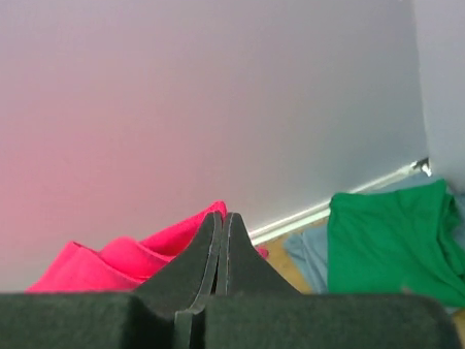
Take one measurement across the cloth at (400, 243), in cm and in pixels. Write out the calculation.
Actual size ~ 18.5 cm
Opposite edges: (328, 243), (457, 243)
Apparent size = 457 - 328 = 129 px
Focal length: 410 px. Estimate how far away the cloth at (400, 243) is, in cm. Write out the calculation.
Distance from the camera = focal length * actual size / apparent size = 410 * 18.5 / 129 = 58.8 cm
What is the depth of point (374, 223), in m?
0.646
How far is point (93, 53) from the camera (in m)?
0.503
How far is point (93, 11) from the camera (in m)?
0.471
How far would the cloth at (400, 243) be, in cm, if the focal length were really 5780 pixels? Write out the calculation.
Distance from the camera = focal length * actual size / apparent size = 5780 * 18.5 / 129 = 828.9 cm
